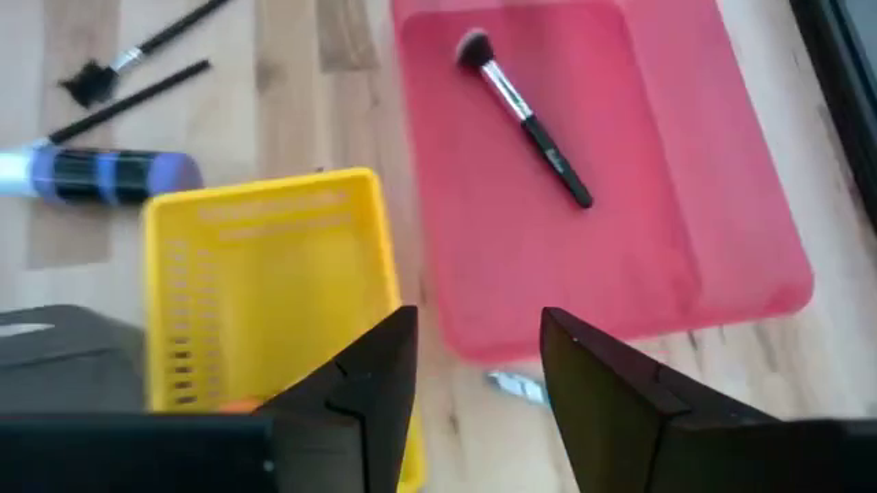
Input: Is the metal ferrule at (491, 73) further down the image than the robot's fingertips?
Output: no
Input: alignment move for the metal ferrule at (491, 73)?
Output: 2.4 cm right / 6.1 cm up
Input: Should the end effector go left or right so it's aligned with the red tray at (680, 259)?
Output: right
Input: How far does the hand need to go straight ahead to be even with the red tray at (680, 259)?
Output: roughly 17.0 cm
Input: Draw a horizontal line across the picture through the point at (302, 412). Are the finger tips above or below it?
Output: above
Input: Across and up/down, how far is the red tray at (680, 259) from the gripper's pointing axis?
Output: 14.5 cm right / 5.2 cm down
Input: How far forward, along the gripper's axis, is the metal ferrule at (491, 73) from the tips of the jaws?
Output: roughly 22.4 cm
